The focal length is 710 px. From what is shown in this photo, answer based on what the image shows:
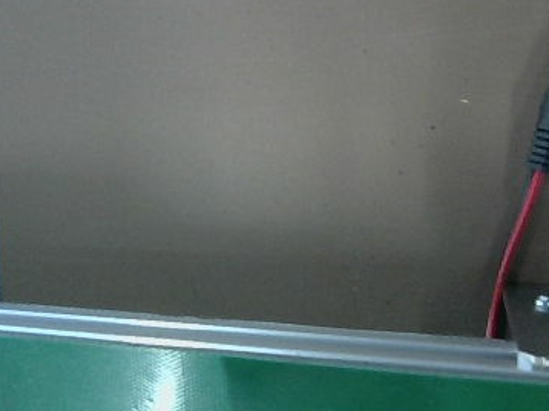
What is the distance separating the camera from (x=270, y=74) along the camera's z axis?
9.06 inches

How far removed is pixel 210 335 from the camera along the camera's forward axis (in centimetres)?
17.8

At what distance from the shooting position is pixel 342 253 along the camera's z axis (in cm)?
23.2

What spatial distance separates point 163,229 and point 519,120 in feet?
0.393

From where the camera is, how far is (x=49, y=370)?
0.599 ft

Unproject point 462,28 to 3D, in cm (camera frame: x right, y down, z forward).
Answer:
(5.5, -5.2, 21.6)

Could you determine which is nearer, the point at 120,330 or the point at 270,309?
the point at 120,330

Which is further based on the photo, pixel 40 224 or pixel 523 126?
pixel 40 224

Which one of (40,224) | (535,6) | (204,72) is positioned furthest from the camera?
(40,224)

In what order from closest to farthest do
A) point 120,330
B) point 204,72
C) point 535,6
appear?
point 120,330
point 535,6
point 204,72

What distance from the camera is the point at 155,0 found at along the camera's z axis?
0.772 feet

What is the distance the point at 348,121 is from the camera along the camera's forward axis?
0.226 metres

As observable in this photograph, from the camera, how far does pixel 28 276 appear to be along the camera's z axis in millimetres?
259

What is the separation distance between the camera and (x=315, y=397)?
16.7 cm

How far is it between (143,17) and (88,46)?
0.022m

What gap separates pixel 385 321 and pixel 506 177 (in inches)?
2.32

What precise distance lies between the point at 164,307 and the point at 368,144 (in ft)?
0.298

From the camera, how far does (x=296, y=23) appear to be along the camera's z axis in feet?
0.743

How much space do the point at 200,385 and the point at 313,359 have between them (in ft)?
0.098

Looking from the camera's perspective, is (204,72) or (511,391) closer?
(511,391)

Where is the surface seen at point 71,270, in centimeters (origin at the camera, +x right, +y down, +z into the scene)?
(-7.4, 2.4, 25.5)

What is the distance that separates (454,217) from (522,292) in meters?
0.030

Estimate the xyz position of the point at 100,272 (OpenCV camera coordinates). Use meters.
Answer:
(-0.063, 0.024, 0.253)
